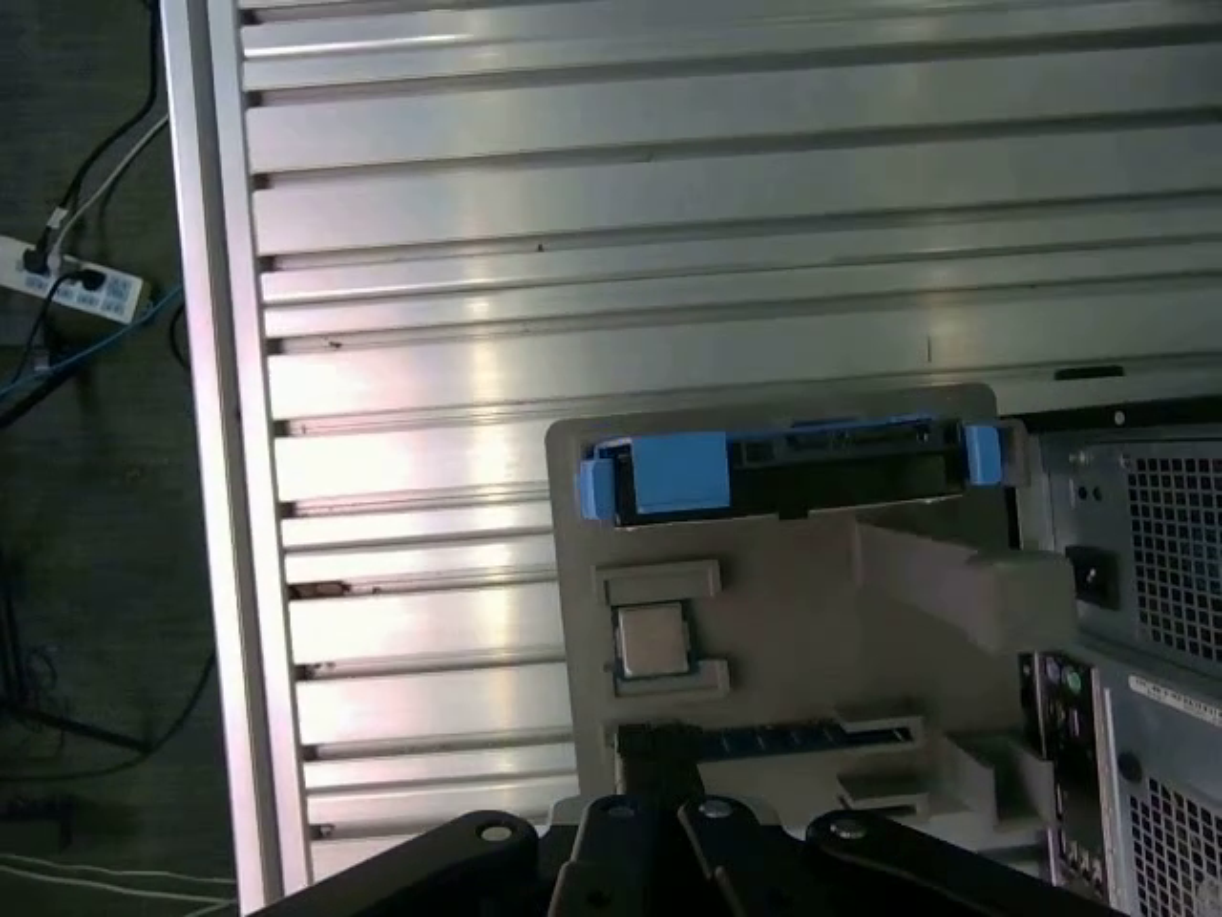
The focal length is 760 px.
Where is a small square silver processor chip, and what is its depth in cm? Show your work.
Position in the image: (652, 635)
Edge pixels: (649, 606), (655, 675)
Size in pixels = sqrt((655 - 649)**2 + (675 - 606)**2) = 69 px
Real size ~ 3.1 cm
Distance from the camera = focal length * real size / size in pixels = 760 * 3.1 / 69 = 34.1 cm
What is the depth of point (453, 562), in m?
0.370
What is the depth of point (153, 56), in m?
1.194
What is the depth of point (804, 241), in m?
0.368
